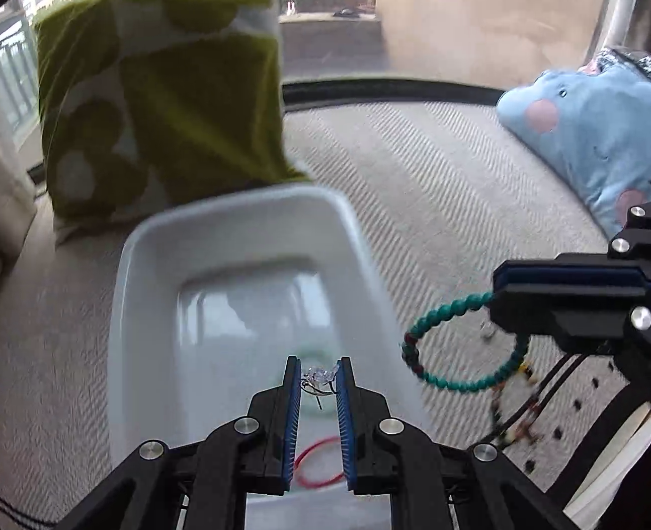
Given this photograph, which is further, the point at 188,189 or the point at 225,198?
the point at 188,189

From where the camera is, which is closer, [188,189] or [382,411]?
[382,411]

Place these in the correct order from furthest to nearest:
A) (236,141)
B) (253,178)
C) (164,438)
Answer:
(253,178)
(236,141)
(164,438)

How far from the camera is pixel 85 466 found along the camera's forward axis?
0.181 meters

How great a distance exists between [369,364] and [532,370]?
0.184 meters

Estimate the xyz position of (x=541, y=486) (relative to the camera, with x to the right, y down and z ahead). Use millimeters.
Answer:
(212, 205, 184)

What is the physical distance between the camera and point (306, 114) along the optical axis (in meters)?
0.505

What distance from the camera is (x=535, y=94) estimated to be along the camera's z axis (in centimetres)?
43.7

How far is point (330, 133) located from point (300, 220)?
241mm

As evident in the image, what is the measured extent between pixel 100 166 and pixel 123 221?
87 mm

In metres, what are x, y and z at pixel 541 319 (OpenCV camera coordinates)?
(0.064, 0.015, 0.075)

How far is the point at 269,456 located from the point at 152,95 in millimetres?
355

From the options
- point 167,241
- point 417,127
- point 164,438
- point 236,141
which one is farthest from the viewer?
point 417,127

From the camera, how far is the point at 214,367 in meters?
0.253

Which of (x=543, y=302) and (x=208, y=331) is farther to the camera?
(x=208, y=331)

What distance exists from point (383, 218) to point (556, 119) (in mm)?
417

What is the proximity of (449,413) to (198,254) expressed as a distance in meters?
0.281

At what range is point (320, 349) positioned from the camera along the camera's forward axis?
0.877ft

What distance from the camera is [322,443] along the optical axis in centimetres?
21.9

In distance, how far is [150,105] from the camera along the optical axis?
0.268m

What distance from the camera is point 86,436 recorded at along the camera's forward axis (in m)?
0.199

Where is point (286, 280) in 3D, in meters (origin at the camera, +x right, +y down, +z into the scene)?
(-0.039, 0.015, 0.308)

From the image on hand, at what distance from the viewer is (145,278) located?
24.9 centimetres
